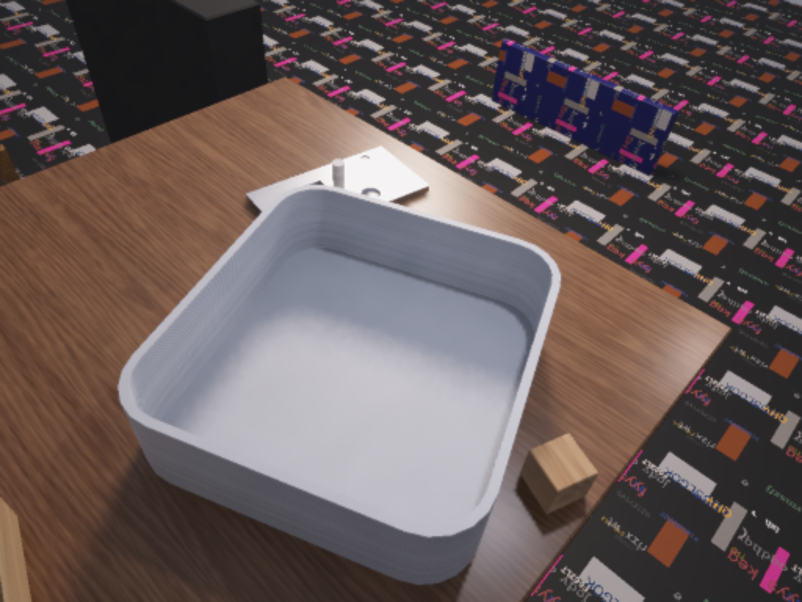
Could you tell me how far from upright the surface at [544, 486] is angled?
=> 1°
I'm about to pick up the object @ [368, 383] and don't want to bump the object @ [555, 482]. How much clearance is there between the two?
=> 1.4 centimeters
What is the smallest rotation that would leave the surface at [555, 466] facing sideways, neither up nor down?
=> 90°
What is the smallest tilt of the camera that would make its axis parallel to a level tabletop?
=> 46°
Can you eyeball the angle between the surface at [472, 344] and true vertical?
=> 90°
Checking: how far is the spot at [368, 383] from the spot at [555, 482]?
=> 18.2 centimeters
